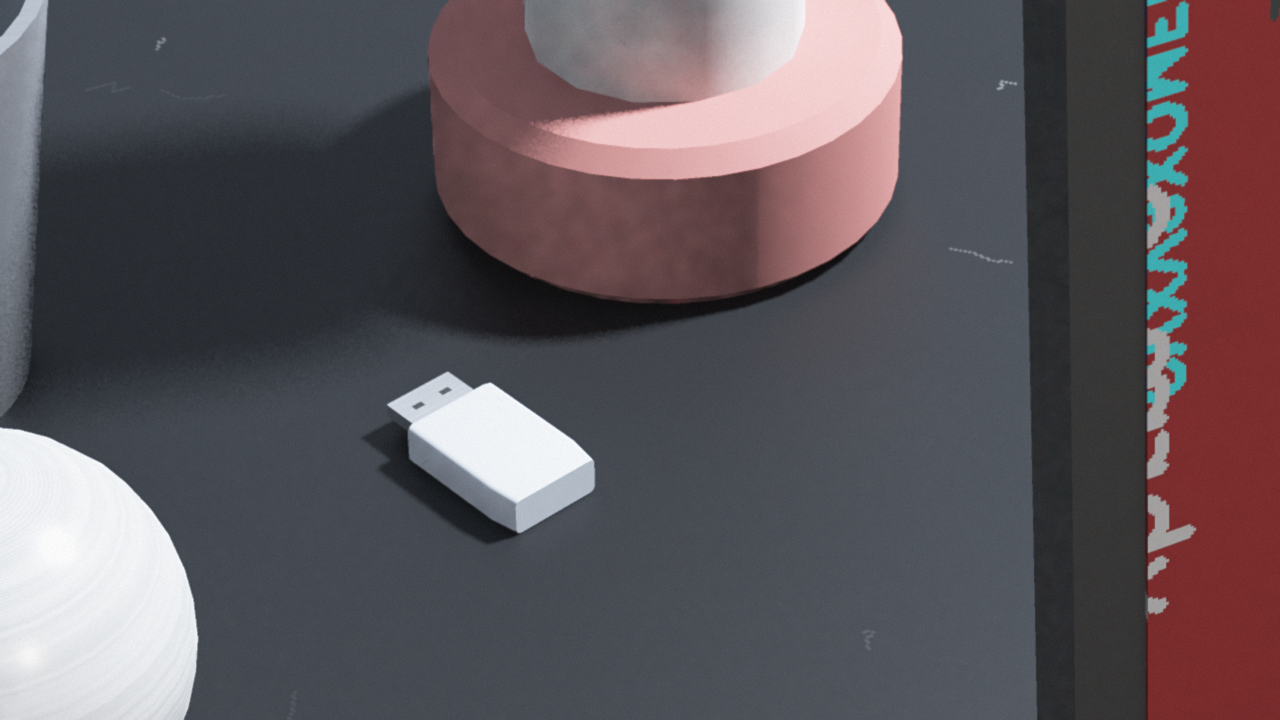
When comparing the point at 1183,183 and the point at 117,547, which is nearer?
the point at 1183,183

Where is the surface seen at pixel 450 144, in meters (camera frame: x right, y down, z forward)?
(-0.036, -0.041, 0.675)

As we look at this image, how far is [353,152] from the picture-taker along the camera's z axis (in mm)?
712

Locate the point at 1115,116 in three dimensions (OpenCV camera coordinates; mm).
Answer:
(47, -24, 355)

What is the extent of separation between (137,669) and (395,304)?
0.512ft

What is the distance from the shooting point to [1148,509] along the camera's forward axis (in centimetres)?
38.0

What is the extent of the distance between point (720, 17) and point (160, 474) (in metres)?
0.131

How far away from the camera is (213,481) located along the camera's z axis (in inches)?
24.86

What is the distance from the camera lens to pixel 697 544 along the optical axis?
61.6cm

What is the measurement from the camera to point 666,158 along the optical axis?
649mm

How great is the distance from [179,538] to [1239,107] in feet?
0.981

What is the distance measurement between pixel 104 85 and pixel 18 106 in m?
0.128

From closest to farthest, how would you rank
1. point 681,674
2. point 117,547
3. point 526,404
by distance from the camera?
1. point 117,547
2. point 681,674
3. point 526,404

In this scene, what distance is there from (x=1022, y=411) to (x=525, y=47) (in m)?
0.118

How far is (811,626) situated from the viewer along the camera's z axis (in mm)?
599

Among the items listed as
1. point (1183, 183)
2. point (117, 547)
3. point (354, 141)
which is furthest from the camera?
point (354, 141)

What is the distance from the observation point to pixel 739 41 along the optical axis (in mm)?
658

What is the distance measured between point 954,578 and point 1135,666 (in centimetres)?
21.8

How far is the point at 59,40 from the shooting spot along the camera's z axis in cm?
74.7

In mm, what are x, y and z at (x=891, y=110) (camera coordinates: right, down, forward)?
(47, -47, 676)

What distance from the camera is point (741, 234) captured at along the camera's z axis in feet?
2.162

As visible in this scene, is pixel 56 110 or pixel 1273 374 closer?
pixel 1273 374
